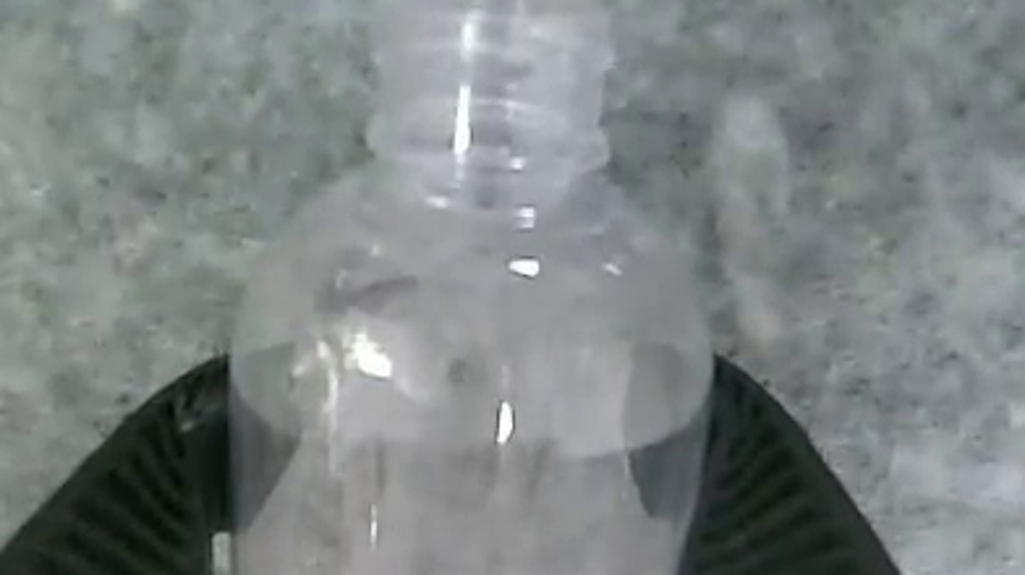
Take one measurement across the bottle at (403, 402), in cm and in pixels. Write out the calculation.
Real span ≈ 4.6 cm
Opposite edges: (234, 397), (704, 413)
Span in pixels = √((704 - 234)² + (413 - 397)²) = 470 px
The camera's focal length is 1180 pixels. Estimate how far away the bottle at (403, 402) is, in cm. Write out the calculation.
Depth = focal length · real span / span in pixels = 1180 · 4.6 / 470 = 11.5 cm
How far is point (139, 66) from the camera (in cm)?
11.4
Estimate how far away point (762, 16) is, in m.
0.11
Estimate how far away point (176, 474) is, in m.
0.11
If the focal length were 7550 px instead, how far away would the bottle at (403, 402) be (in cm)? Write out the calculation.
Depth = focal length · real span / span in pixels = 7550 · 4.6 / 470 = 73.9 cm
